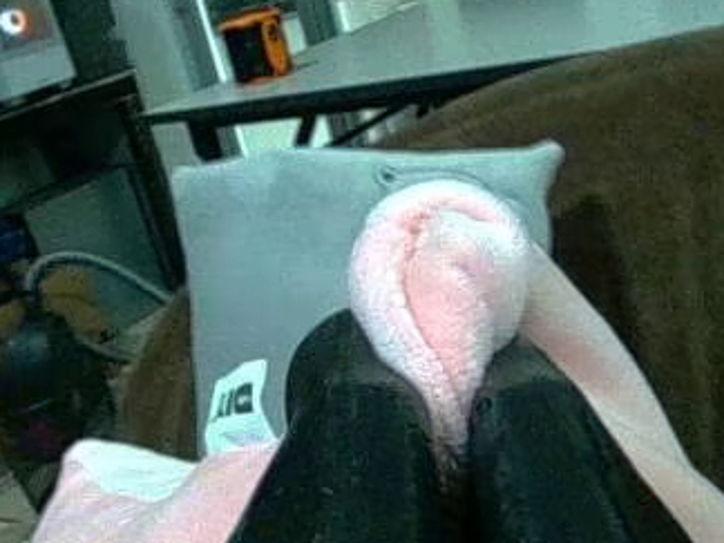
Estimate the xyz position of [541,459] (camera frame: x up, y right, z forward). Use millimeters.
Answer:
(-15, 14, 69)

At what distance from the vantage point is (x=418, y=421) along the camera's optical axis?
7.3 cm

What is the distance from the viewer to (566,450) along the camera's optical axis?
7.0cm

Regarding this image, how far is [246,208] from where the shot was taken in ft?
1.998

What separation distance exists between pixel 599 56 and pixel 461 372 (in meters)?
0.693

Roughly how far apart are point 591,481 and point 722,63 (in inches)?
25.44

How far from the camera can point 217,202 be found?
62.8 cm

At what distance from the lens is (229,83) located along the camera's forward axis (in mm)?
1227

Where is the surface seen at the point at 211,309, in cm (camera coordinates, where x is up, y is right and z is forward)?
(-2.6, -10.0, 60.2)

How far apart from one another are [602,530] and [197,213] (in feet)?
1.945

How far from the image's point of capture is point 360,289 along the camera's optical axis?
3.28 inches

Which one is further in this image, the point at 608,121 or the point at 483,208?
the point at 608,121

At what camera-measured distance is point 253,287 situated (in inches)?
22.99

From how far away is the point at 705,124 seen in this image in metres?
0.634

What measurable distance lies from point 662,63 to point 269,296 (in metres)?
0.345

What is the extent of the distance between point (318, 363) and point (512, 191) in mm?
526

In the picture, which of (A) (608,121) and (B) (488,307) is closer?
(B) (488,307)

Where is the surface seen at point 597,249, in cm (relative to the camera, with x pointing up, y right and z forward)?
(1.6, 17.2, 65.9)

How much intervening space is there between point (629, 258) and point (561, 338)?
0.561 m

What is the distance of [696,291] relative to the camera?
621 millimetres
